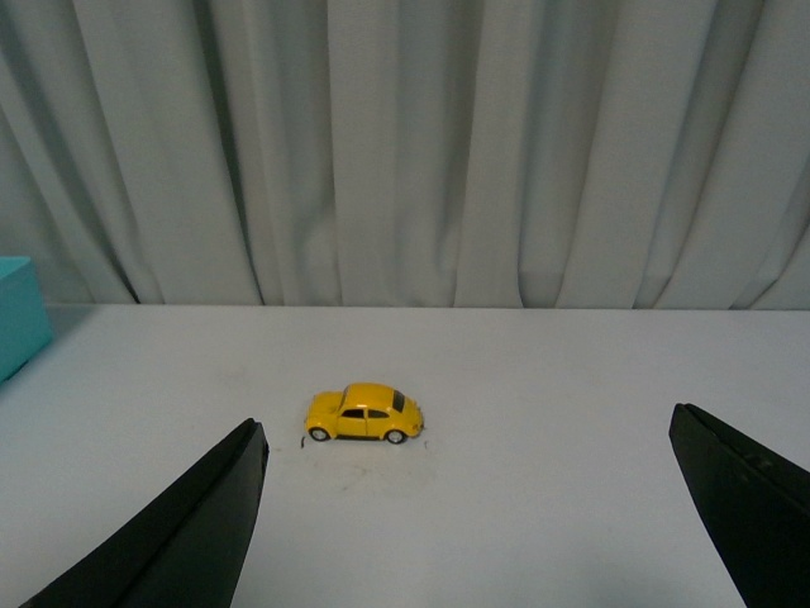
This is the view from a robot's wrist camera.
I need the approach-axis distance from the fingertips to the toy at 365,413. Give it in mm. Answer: 245 mm
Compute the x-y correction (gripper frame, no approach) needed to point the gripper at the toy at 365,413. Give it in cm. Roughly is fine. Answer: 4 cm left; 22 cm down
